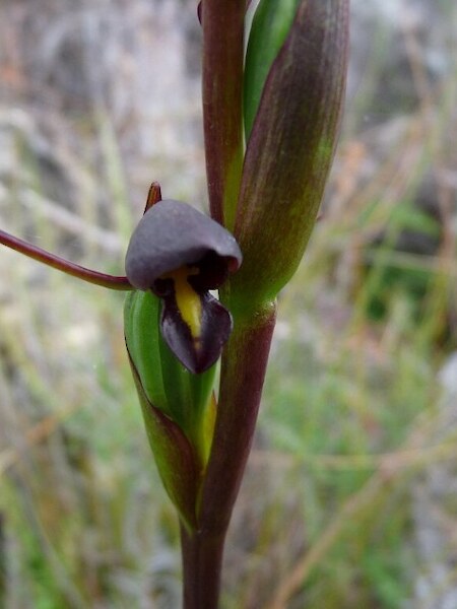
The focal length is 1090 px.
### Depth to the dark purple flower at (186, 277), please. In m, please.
Approximately 0.116 metres.

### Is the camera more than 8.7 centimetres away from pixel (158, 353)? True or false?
True.

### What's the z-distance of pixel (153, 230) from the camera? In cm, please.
11.0 centimetres or so.

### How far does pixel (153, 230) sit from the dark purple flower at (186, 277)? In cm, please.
My estimate is 0.8 centimetres.

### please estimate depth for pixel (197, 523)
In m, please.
0.133 metres from the camera.

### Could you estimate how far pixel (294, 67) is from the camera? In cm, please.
It's roughly 11.0 centimetres from the lens.

